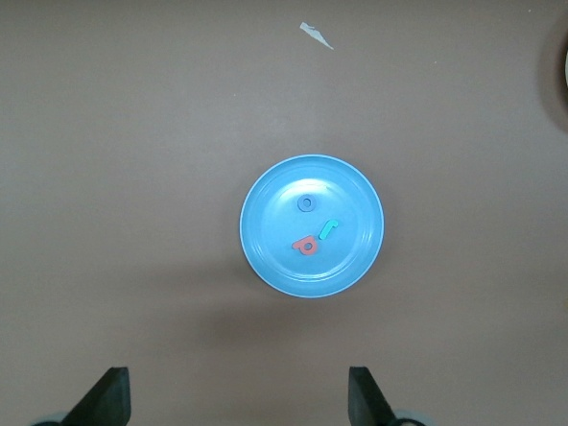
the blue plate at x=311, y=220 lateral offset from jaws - Right by 77 mm
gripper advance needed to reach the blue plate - 368 mm
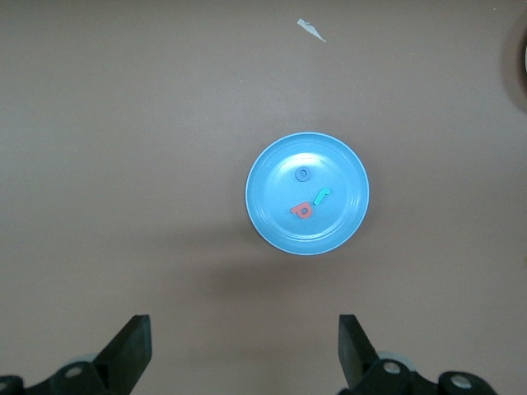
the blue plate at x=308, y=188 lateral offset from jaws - Right by 79 mm
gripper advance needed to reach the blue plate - 368 mm
